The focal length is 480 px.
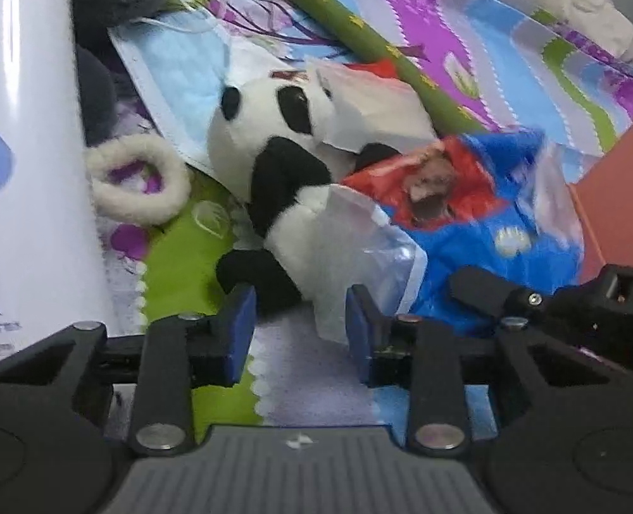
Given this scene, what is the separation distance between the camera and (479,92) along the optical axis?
1.379ft

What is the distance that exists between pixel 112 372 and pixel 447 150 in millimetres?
170

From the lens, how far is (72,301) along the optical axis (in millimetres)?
142

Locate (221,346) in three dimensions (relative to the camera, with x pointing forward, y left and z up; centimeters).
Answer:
(10.3, 2.1, -2.0)

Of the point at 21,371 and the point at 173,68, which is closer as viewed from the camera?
the point at 21,371

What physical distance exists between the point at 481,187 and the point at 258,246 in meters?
0.116

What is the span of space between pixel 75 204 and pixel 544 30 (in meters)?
0.608

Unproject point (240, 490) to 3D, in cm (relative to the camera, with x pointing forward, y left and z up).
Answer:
(5.3, 0.9, -2.9)

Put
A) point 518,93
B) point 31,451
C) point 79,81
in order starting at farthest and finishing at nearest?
1. point 518,93
2. point 79,81
3. point 31,451

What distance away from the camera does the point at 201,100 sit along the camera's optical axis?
0.882 ft

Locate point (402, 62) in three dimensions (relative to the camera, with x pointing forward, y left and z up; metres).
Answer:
(0.349, -0.069, 0.152)

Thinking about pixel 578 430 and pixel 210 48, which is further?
pixel 210 48

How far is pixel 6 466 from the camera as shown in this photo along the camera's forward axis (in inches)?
1.92

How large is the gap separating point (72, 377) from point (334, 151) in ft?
0.528

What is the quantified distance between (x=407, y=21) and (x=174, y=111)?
0.942 feet

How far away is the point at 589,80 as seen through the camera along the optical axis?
59.0 cm

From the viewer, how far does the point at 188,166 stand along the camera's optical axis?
24.8cm

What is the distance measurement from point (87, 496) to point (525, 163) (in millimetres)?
243

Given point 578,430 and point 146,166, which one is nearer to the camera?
point 578,430

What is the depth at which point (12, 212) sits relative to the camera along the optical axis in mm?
130

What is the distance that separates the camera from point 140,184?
235 mm

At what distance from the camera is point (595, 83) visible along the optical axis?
0.597m

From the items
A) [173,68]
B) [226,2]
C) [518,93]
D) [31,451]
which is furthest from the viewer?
[518,93]
